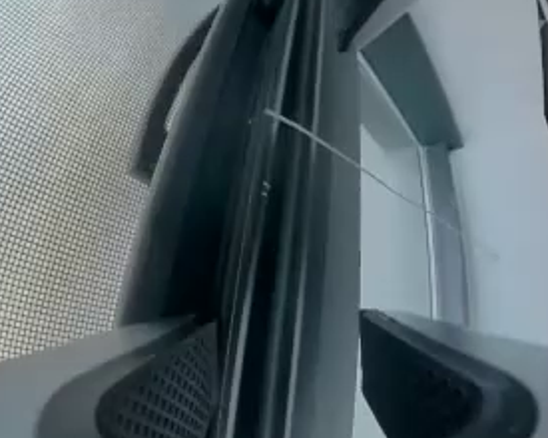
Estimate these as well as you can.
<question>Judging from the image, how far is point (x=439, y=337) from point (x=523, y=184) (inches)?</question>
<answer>That's roughly 33.8 in.</answer>
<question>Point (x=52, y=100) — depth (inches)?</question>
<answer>I'd say 5.3 in.</answer>
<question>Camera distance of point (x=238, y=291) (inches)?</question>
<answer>4.1 in, roughly.</answer>
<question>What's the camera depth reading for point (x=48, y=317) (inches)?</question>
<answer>Roughly 4.9 in from the viewpoint.</answer>
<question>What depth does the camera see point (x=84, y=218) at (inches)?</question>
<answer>It's 5.7 in away.</answer>
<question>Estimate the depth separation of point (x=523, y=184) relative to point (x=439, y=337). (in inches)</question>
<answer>23.0 in more distance.</answer>
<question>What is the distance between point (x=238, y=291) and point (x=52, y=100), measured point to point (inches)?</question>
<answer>My estimate is 5.5 in.</answer>
